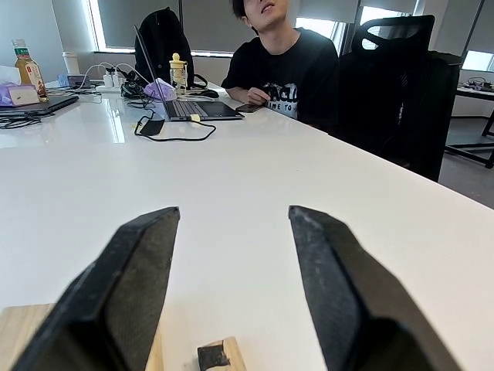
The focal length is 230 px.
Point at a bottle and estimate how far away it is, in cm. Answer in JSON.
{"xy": [28, 67], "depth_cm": 71.6}
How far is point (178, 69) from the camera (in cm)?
105.7
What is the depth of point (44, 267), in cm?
18.8
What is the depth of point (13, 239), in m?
0.21
